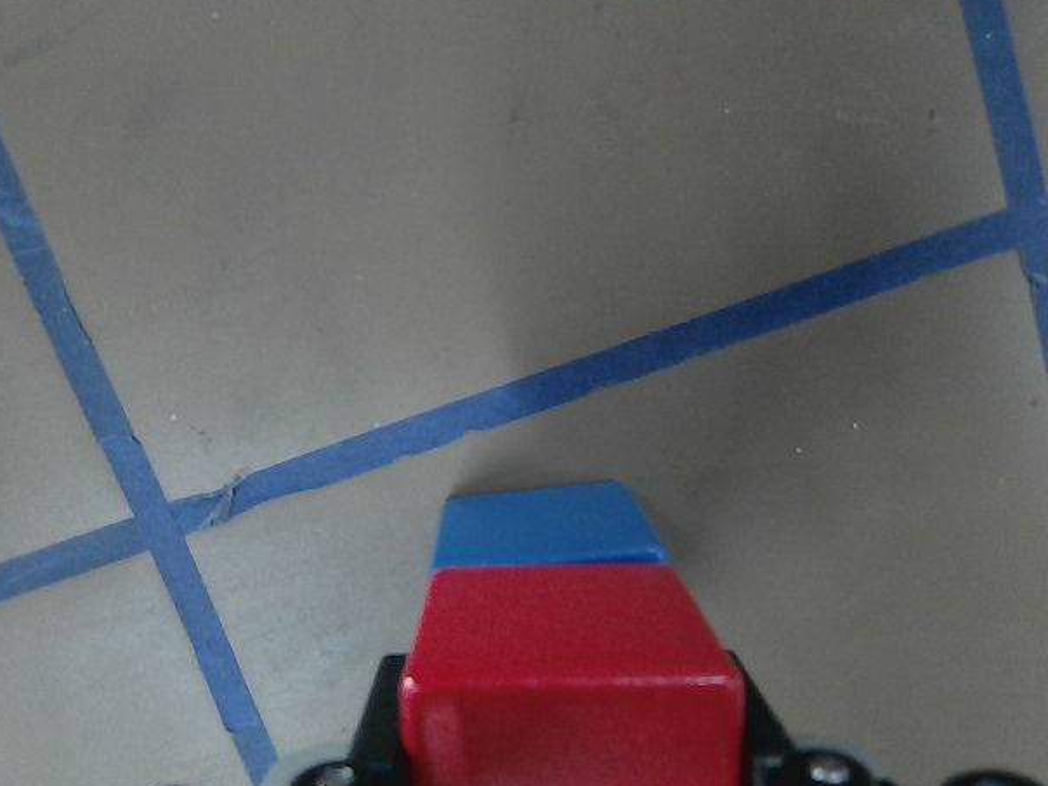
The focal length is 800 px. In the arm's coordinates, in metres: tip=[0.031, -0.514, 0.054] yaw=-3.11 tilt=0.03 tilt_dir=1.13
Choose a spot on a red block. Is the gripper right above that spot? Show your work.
Red block: at (571, 691)
Where the gripper would land: (557, 700)
Gap right in the picture: about 0.000 m
Gap up in the picture: about 0.020 m
Picture right, in the arm's axes = (cos(yaw), sin(yaw)) = (cos(-3.11), sin(-3.11)) = (-1.000, -0.032)
Picture up, in the arm's axes = (-sin(yaw), cos(yaw)) = (0.032, -1.000)
Move = gap right * picture right + gap up * picture up = 0.000 * (-1.000, -0.032) + 0.020 * (0.032, -1.000) = (0.001, -0.020) m
New position = tip + move = (0.031, -0.514) + (0.001, -0.020) = (0.032, -0.534) m
Distance to move = sqrt(0.001^2 + (-0.020)^2) = 0.02002 m
Lined up (within 0.02 m)? 0.02002 >= 0.02, so no
